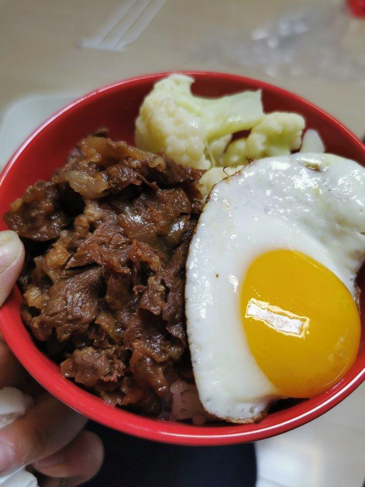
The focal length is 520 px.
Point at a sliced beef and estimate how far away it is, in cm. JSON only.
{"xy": [111, 268], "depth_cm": 15.0}
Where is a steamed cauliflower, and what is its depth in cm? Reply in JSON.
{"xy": [213, 128], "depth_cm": 19.5}
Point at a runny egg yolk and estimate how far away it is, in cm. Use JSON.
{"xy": [299, 322], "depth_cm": 15.2}
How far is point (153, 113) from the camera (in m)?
0.185
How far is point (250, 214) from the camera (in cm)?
16.5
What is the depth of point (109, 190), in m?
0.160
